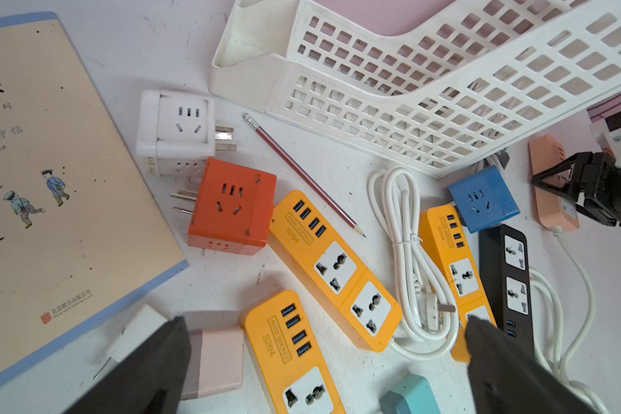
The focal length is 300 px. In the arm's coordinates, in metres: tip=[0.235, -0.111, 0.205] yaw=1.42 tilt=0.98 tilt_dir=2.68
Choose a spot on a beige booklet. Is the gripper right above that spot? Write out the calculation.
Beige booklet: at (35, 238)
Spot straight below the gripper: (234, 327)
Error right in the picture ≈ -0.150 m
Error up in the picture ≈ 0.057 m
Picture right, in the arm's axes = (cos(yaw), sin(yaw)) = (cos(1.42), sin(1.42)) = (0.150, 0.989)
Picture up, in the arm's axes = (-sin(yaw), cos(yaw)) = (-0.989, 0.150)
Move = error right × picture right + error up × picture up = -0.150 × (0.150, 0.989) + 0.057 × (-0.989, 0.150) = (-0.079, -0.140) m
Target = tip + move = (0.235, -0.111) + (-0.079, -0.140) = (0.156, -0.251) m
Length of the move = √((-0.079)² + (-0.140)²) = 0.161 m
Lined up (within 0.02 m)? 0.161 ≥ 0.02, so no
